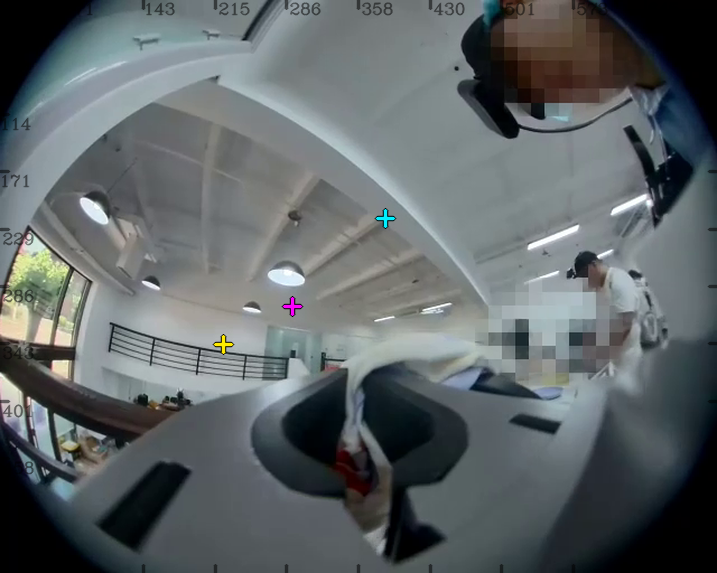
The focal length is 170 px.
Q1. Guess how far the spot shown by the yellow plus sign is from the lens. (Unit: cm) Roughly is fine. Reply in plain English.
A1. Somewhere near 440 centimetres.

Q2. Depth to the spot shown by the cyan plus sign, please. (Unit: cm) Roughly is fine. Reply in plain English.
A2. I'd estimate 123 centimetres.

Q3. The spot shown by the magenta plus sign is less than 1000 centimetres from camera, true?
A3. yes

